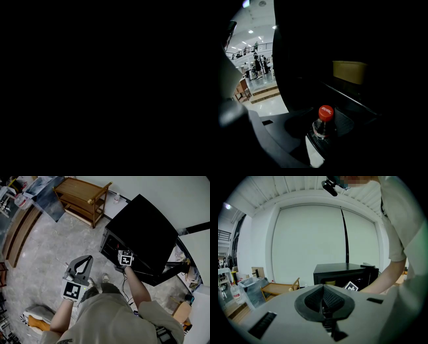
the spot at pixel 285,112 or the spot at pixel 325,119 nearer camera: The spot at pixel 325,119.
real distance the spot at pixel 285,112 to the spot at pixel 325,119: 49.4 inches.
